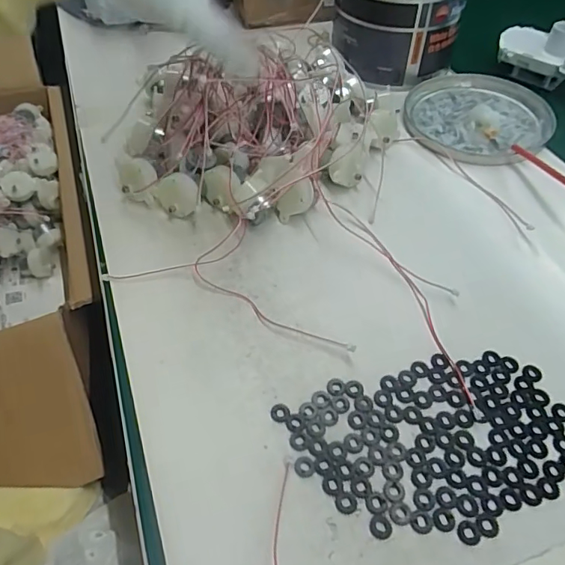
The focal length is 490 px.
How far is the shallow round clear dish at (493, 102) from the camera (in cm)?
46.4
